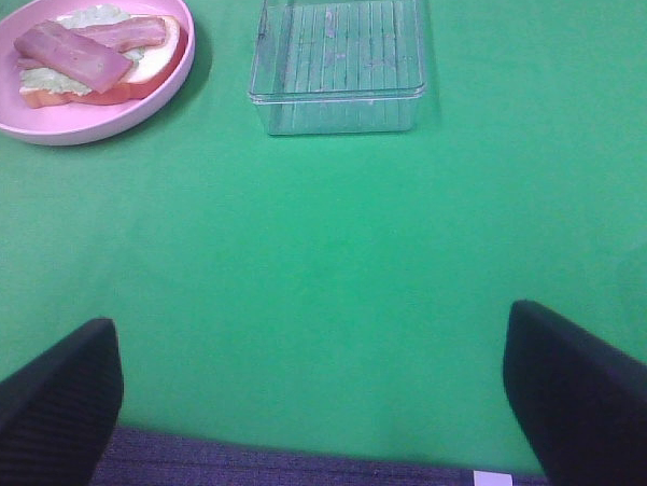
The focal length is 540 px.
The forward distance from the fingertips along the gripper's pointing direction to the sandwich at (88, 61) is 39.0 centimetres.
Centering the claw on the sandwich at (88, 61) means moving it 17.9 centimetres left and 2.3 centimetres up.
